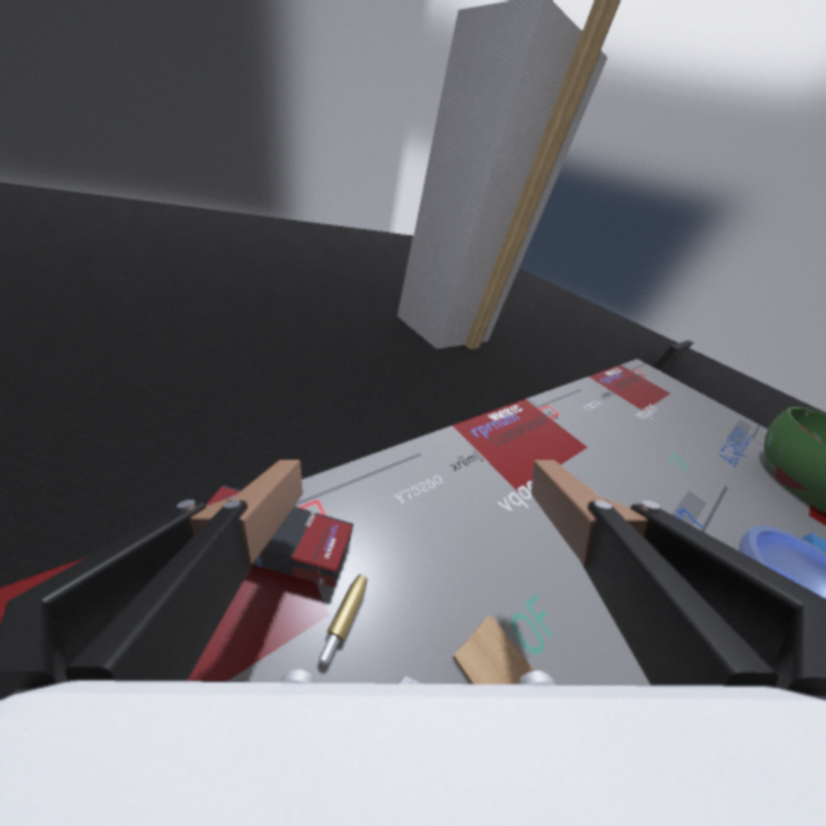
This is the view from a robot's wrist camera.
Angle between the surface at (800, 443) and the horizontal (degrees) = 84
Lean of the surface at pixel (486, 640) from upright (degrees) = 90
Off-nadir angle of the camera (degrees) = 51
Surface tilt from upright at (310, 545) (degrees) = 90
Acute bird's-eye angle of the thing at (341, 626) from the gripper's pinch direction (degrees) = 71
